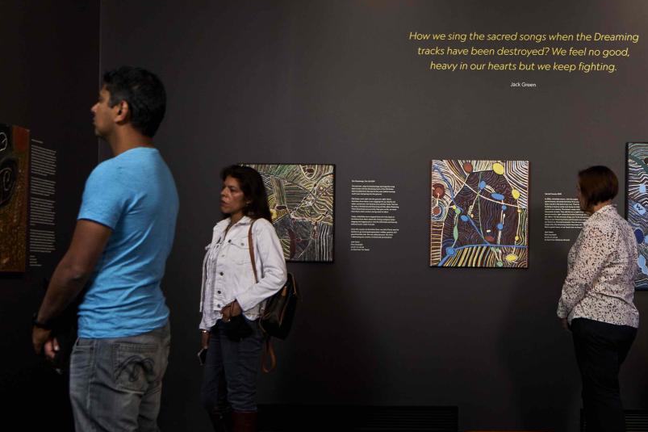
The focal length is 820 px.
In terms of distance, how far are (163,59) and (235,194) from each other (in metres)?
2.01

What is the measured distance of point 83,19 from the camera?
624cm

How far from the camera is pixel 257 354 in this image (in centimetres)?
458

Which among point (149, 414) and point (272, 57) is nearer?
point (149, 414)

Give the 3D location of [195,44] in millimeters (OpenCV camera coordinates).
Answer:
(-866, -1208, 6280)

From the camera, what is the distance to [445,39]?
19.4 ft

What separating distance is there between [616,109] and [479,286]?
1.59 m

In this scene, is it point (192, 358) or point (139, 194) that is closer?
point (139, 194)

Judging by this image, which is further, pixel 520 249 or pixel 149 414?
pixel 520 249

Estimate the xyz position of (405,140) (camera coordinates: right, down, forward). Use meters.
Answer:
(0.59, -0.53, 5.89)

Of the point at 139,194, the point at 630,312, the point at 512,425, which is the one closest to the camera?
the point at 139,194

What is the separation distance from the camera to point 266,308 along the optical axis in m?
4.55

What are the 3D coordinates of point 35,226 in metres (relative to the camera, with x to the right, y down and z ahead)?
(-1.75, 0.09, 5.64)

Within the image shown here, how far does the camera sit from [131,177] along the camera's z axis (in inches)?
109

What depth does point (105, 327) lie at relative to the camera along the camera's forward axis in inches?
108

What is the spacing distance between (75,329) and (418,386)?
331cm

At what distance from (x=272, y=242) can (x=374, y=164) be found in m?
1.59

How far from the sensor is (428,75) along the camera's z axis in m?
5.91

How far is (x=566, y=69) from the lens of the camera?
5709 mm

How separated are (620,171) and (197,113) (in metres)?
3.05

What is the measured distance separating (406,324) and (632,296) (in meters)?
1.79

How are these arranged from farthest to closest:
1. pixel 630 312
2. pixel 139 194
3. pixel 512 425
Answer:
1. pixel 512 425
2. pixel 630 312
3. pixel 139 194

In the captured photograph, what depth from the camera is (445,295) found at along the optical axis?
18.7 feet
